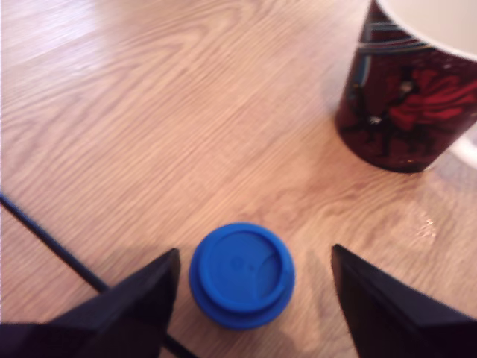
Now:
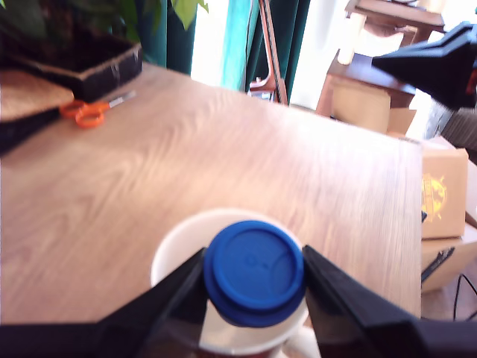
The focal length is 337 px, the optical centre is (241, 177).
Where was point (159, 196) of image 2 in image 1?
[323, 13]
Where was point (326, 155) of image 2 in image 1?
out of view
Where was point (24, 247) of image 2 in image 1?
[201, 26]
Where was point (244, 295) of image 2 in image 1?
moved
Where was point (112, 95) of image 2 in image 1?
out of view
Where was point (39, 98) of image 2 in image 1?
out of view
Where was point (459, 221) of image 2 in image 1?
out of view
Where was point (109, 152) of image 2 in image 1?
out of view
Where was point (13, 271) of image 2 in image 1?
[194, 40]
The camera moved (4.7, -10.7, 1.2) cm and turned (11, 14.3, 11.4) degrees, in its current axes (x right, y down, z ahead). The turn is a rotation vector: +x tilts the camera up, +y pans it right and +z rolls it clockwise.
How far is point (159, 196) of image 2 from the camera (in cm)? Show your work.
Same point in image 1: (323, 13)
Lens distortion: small
With the camera's turn undone = (323, 13) rotated by (-11, -14.3, -11.4) degrees = (210, 85)
Disparity in y = 85 − 196 = -111 px
Pixels from centre = 85 − 177 = -92 px
Depth = (focal length × move down − pixels from centre × move ahead) / disparity = (337 × (-10.7) − (-92) × 1.2) / (-111) = (-3605.9 − (-110.4)) / (-111) = -3495.5 / (-111) = 31.5 cm
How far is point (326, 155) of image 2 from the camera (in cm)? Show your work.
Same point in image 1: out of view, so can't triangulate
Depth by eye ≈ 40.8 cm
